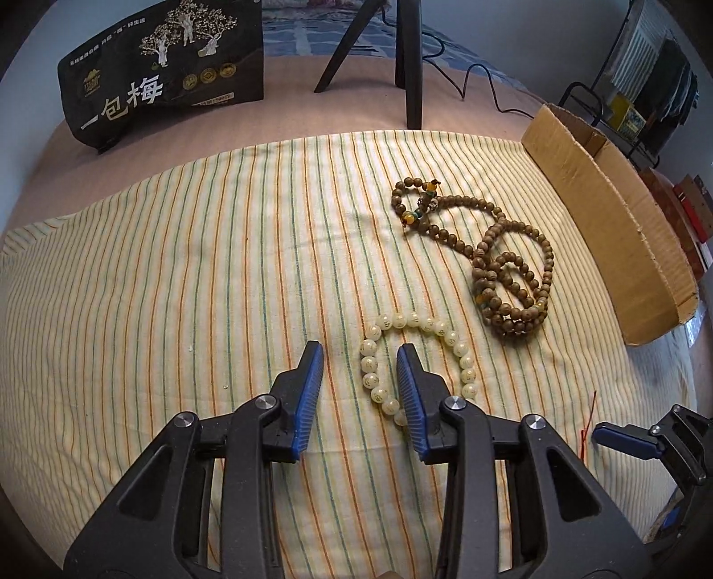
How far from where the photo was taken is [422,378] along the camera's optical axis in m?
0.092

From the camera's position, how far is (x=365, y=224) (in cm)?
16.0

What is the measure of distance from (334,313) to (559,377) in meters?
0.143

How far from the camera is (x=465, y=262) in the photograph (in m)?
0.157

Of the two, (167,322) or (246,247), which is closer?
(167,322)

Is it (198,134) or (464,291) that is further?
(198,134)

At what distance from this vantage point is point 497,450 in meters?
0.062

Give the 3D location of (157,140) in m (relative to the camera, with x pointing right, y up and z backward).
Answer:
(-0.195, 0.137, -0.189)

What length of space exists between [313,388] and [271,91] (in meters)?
0.311

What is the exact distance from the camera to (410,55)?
0.608 feet

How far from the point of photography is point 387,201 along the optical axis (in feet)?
0.561

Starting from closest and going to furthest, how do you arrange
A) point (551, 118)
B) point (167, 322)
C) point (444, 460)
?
1. point (444, 460)
2. point (167, 322)
3. point (551, 118)

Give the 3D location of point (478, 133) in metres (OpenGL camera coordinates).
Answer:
(0.133, 0.161, -0.248)

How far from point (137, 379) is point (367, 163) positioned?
0.660 ft

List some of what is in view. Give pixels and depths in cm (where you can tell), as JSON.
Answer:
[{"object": "brown bead necklace", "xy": [499, 263]}, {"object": "pale bead bracelet", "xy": [451, 338]}, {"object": "striped cloth", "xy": [178, 290], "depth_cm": 12.6}, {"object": "cardboard box", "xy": [624, 232]}]

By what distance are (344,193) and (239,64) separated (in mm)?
189

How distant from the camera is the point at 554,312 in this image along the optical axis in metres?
0.147

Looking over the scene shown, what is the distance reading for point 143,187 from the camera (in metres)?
0.154
